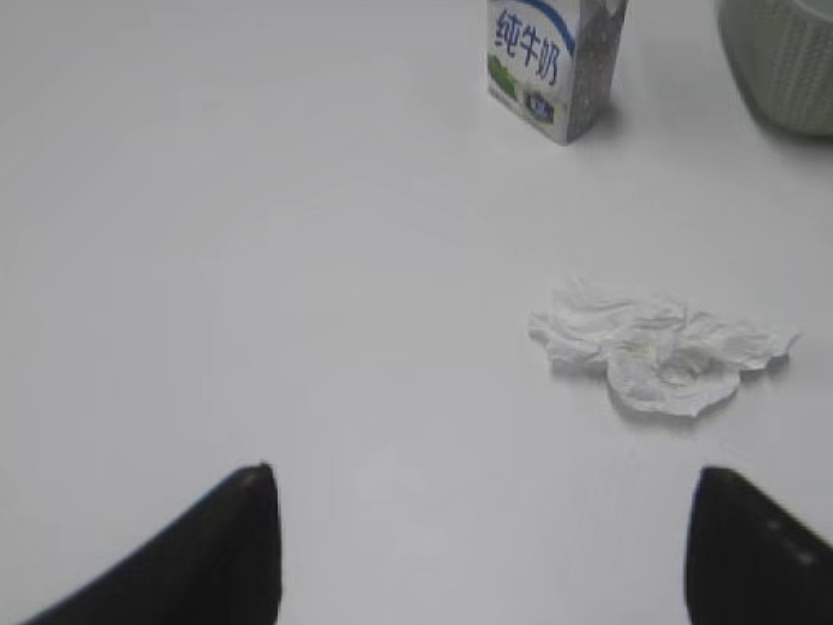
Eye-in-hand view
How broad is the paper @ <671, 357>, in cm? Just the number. 5.6
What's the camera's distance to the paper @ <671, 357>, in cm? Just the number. 37.9
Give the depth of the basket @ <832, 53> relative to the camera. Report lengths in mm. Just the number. 386
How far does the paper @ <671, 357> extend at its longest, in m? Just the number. 0.102
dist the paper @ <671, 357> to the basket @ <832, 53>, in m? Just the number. 0.164
